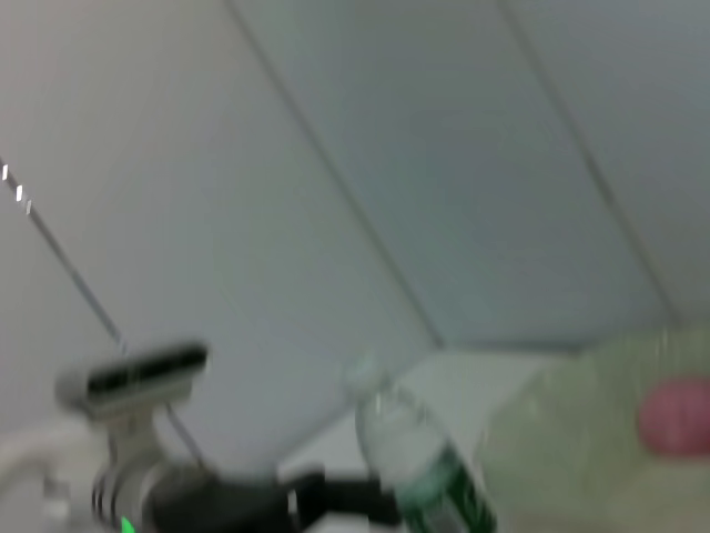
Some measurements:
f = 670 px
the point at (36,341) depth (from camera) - 0.803 metres.
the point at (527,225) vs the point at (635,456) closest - The point at (635,456).
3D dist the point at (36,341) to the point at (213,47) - 0.435 metres.
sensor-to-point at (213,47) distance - 0.899 metres.
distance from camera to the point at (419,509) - 0.438 metres.
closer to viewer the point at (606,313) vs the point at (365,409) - The point at (365,409).
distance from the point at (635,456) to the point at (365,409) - 0.211 metres.
